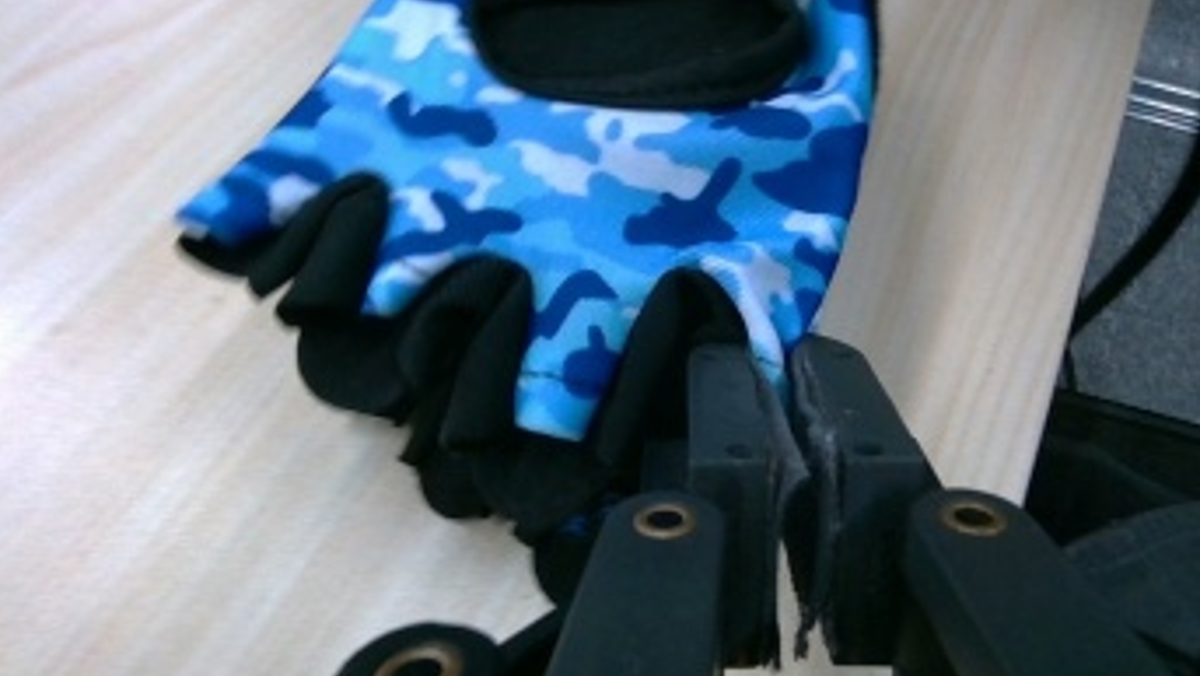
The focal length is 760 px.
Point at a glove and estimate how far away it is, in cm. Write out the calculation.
Position in the image: (568, 138)
Opposite edges: (197, 196), (851, 196)
Span in the image = 851 − 197 = 654 px
Actual span ≈ 7.6 cm
Distance from the camera = focal length × actual span / span in the image = 760 × 7.6 / 654 = 8.8 cm
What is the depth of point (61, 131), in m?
0.185
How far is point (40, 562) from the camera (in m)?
0.133
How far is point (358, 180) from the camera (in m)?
0.092
